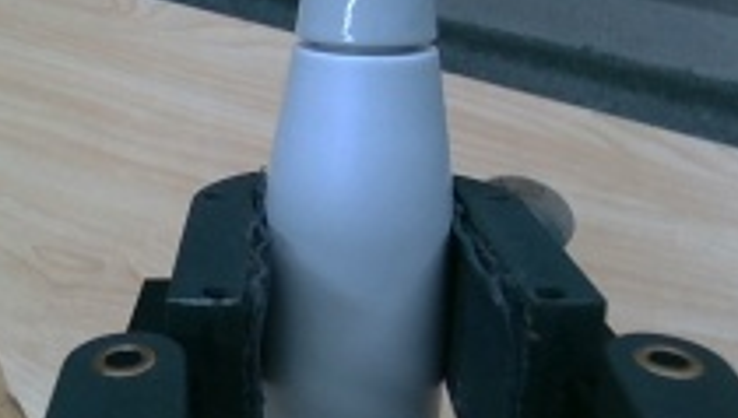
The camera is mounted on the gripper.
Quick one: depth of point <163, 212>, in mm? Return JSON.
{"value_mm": 350}

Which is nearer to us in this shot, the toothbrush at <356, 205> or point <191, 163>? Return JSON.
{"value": "toothbrush at <356, 205>"}

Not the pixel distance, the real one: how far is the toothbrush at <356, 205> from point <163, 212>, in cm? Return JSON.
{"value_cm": 28.0}

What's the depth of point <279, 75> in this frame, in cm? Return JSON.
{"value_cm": 41.6}

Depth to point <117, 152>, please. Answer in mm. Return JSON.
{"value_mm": 372}

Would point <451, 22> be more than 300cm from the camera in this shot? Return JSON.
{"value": false}

